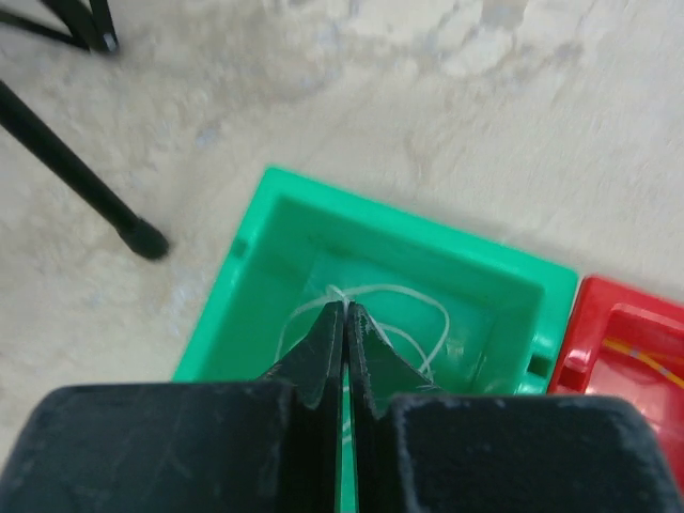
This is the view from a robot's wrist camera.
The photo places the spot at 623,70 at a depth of 233 millimeters.
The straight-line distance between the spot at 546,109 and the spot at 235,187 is 184 millimeters.
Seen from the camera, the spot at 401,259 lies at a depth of 182 millimeters.
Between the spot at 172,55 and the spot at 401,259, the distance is 219 millimeters.
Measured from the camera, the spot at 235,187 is 252 millimeters away.
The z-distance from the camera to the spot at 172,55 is 278 millimeters.
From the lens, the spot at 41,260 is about 260 millimeters away.
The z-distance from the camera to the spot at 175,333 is 238 millimeters.
